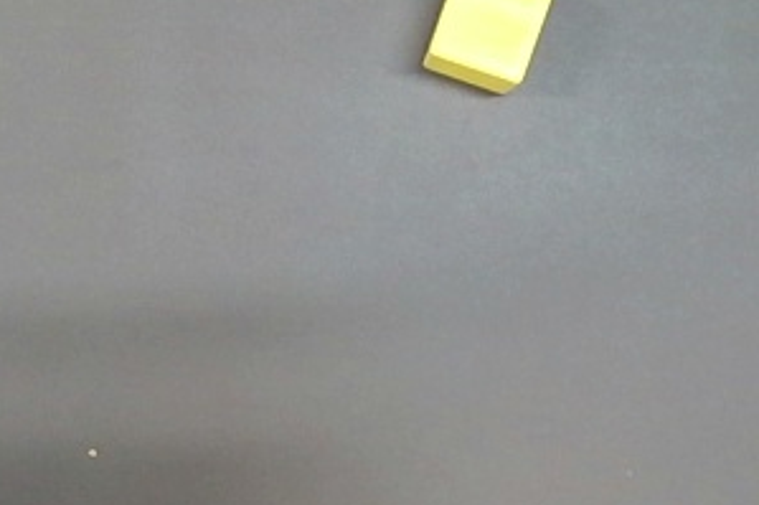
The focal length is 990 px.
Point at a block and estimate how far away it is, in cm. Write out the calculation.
Position in the image: (488, 29)
Opposite edges: (437, 11), (536, 45)
Span in the image = √((536 − 437)² + (45 − 11)²) = 105 px
Physical span ≈ 5.3 cm
Distance = focal length × physical span ÷ span in the image = 990 × 5.3 ÷ 105 = 50.0 cm
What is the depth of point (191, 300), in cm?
56.9
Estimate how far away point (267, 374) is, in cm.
57.2
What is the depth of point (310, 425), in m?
0.575
